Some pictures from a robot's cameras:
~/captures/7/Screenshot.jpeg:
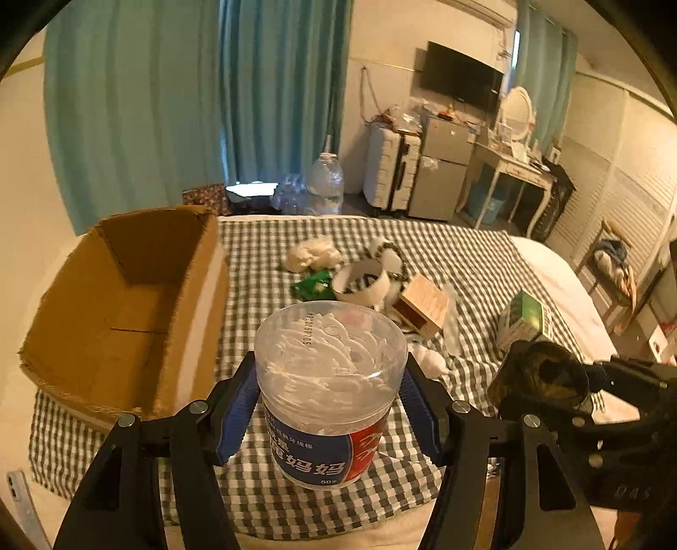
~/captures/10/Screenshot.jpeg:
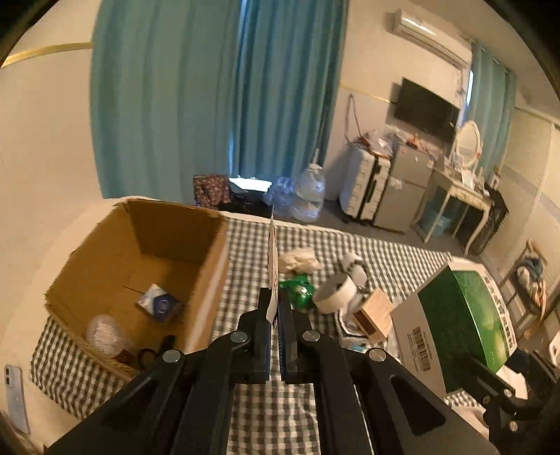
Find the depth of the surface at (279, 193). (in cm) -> approx. 163 cm
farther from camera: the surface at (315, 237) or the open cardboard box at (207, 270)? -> the surface at (315, 237)
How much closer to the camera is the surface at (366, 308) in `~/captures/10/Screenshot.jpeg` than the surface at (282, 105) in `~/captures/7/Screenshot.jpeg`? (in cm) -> 122 cm
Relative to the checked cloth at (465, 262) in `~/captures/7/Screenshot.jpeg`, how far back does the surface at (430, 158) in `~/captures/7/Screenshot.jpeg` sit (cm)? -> approx. 97 cm
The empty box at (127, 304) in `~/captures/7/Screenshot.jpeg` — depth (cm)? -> approx. 33 cm
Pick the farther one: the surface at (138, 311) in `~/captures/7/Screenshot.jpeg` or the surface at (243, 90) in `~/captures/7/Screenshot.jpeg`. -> the surface at (243, 90) in `~/captures/7/Screenshot.jpeg`
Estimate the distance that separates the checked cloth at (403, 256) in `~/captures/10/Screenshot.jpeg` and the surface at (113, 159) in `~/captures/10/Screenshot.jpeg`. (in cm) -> approx. 103 cm
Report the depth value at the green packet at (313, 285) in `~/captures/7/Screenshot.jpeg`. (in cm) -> approx. 38 cm
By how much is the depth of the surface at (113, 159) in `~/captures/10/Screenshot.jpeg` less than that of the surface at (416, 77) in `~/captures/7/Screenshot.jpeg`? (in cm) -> 73 cm
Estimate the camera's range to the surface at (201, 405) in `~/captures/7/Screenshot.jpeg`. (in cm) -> approx. 7 cm
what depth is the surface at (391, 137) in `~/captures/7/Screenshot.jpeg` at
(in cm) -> approx. 137 cm
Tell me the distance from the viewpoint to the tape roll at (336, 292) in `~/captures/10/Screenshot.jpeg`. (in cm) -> approx. 32 cm
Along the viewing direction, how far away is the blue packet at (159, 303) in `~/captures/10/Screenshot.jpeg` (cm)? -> approx. 32 cm
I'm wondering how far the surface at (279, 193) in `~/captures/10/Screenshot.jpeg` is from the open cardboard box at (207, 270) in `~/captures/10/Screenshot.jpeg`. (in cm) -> approx. 145 cm
